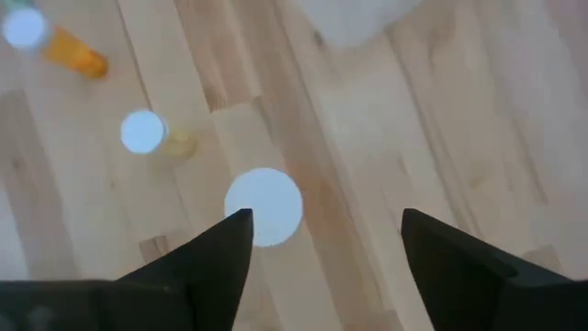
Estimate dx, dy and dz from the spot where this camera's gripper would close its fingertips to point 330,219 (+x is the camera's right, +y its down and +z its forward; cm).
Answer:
(1.7, 2.2, 12.3)

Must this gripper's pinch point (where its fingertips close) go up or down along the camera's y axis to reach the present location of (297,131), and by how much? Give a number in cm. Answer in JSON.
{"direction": "up", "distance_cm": 4.7}

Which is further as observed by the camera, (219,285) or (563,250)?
(563,250)

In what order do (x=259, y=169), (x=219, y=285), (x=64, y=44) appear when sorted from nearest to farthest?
(x=219, y=285), (x=259, y=169), (x=64, y=44)

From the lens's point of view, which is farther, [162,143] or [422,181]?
[422,181]

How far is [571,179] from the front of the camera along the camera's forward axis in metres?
0.228

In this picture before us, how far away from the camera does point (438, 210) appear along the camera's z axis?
0.755 ft

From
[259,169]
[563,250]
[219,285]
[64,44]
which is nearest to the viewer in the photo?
[219,285]

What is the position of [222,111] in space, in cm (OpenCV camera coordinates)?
(-5.8, -4.5, 23.9)

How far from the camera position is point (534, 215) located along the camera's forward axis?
22.8cm

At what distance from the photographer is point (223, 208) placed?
0.235 m

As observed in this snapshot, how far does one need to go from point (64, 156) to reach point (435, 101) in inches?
11.94

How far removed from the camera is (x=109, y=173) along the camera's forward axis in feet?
0.787

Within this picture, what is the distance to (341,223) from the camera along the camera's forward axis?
23.2cm

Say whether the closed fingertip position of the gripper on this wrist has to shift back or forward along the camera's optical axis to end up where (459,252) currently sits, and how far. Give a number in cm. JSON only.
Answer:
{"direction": "back", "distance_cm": 3.9}

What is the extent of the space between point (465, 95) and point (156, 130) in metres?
0.227

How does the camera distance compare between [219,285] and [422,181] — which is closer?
[219,285]

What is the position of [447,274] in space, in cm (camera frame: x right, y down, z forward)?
(3.9, 2.8, 7.6)

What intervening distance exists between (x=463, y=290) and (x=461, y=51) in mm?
225

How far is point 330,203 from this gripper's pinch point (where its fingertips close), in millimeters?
125

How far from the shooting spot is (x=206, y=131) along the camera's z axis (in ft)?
0.784

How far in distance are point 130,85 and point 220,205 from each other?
0.124 m

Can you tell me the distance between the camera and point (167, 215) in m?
0.237

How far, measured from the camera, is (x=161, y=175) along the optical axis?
0.782ft

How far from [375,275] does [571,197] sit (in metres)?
0.163

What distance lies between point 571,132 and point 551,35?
0.258 feet

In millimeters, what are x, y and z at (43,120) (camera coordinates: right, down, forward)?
(-208, -38, 244)
